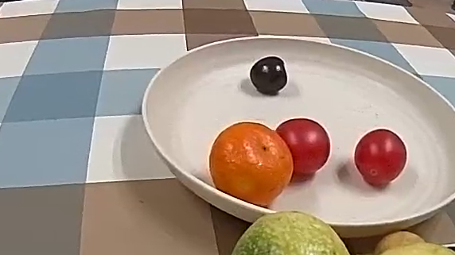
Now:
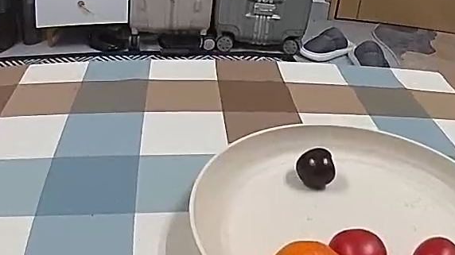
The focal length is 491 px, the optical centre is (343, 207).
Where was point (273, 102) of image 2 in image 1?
[235, 27]
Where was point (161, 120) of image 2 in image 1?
[126, 41]
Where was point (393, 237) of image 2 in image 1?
[338, 132]
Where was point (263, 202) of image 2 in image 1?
[214, 102]
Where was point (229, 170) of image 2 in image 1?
[183, 75]
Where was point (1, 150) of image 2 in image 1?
out of view
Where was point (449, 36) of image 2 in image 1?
out of view
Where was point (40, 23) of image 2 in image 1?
out of view
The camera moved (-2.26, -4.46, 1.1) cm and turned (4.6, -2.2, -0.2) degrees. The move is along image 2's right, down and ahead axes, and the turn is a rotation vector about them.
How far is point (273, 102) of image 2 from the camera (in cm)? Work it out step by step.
Same point in image 1: (235, 27)
Lens distortion: too large to triangulate
Depth by eye: about 48.5 cm
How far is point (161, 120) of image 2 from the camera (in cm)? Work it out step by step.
Same point in image 1: (126, 41)
Lens distortion: too large to triangulate
Depth by eye: about 42.1 cm
